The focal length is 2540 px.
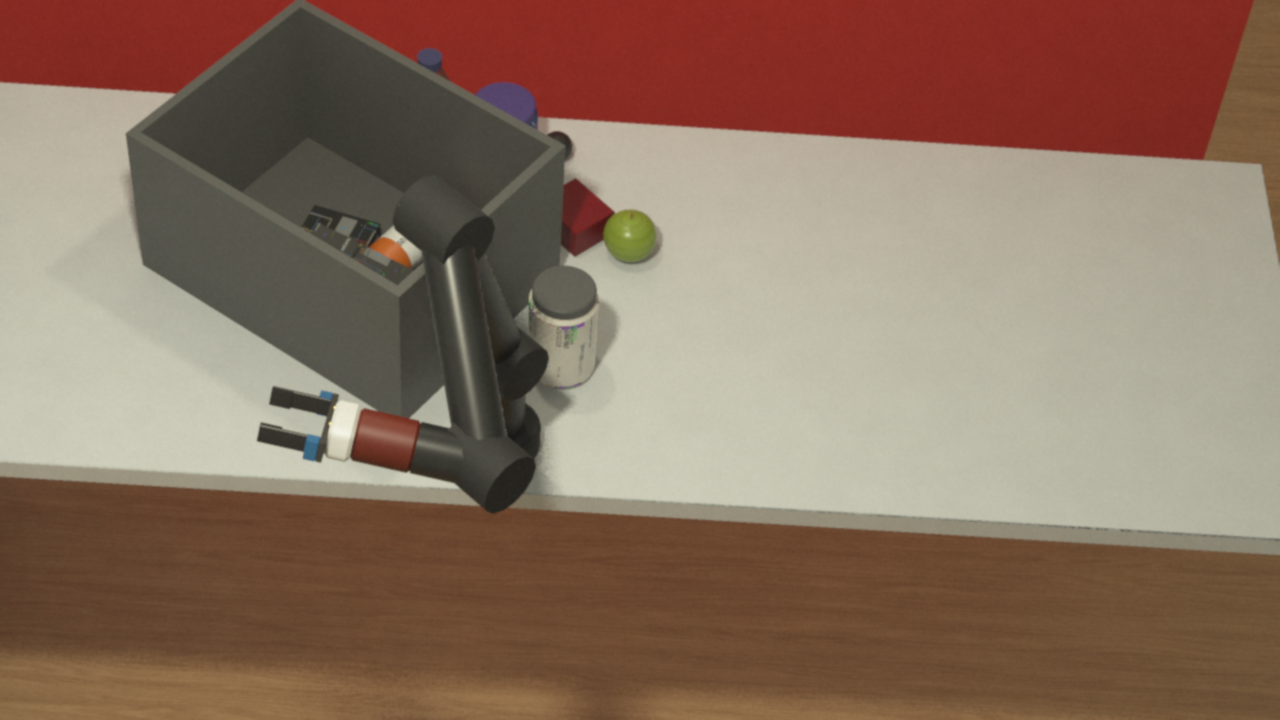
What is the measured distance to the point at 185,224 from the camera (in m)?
2.933

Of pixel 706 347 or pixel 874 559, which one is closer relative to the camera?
pixel 706 347

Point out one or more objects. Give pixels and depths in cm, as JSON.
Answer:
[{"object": "jar", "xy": [565, 323], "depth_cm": 287.6}]

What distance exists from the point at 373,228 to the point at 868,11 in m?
0.801

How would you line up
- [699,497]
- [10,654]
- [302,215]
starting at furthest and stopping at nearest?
[10,654]
[302,215]
[699,497]

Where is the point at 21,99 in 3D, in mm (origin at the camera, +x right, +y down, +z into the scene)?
(-785, -331, 3227)

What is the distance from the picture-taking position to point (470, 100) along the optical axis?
2.956m

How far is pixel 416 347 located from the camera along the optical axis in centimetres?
284.8

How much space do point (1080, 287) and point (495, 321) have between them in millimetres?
822

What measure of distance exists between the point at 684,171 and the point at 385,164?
377mm

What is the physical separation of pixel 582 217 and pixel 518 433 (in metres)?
0.347

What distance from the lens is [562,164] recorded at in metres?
2.935

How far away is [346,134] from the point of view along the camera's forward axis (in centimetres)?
315.2

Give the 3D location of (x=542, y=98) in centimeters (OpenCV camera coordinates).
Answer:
(-13.8, -36.9, 359.3)

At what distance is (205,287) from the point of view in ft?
9.828

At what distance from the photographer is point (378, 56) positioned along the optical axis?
3010 mm

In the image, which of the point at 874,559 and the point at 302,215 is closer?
the point at 302,215

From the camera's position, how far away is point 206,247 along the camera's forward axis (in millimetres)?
2936
